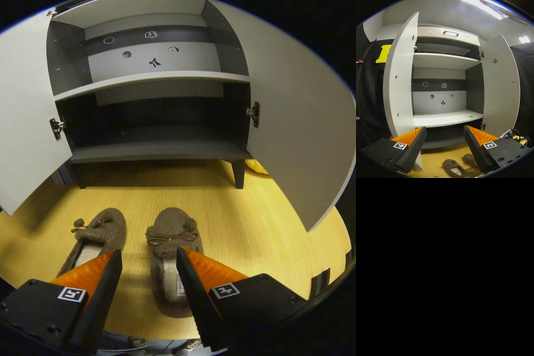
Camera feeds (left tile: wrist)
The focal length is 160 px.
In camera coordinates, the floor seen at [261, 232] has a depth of 0.277 meters.
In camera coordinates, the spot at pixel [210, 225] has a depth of 0.303 meters.
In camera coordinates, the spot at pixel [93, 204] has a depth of 0.358 meters.
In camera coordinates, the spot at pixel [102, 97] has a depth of 0.496 meters.
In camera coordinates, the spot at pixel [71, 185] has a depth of 0.426 meters.
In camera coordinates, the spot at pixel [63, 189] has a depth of 0.408 meters.
